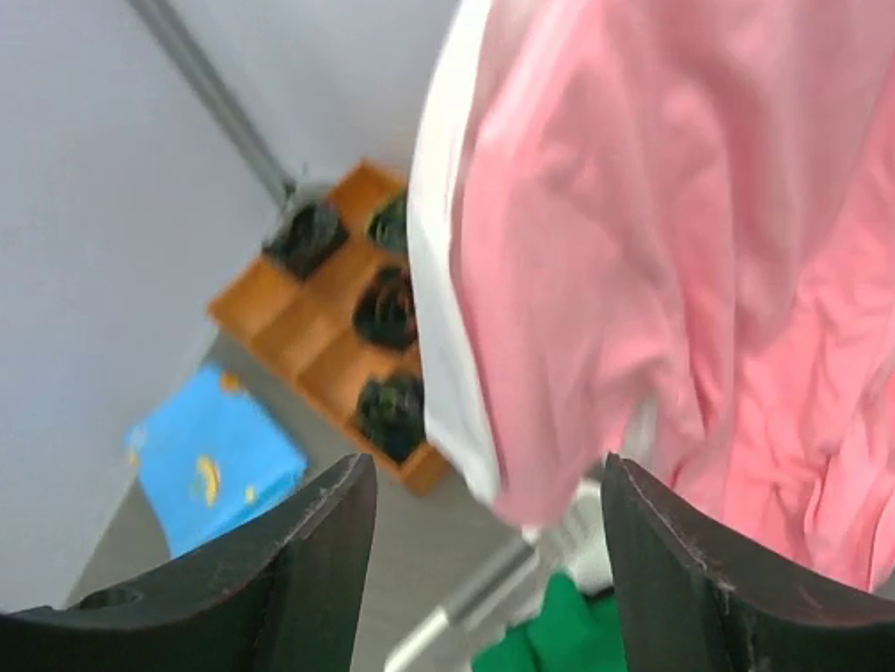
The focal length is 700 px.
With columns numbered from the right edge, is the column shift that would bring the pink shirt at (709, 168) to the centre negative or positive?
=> positive
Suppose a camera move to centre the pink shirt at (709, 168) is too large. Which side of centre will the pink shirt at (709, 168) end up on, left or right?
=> left
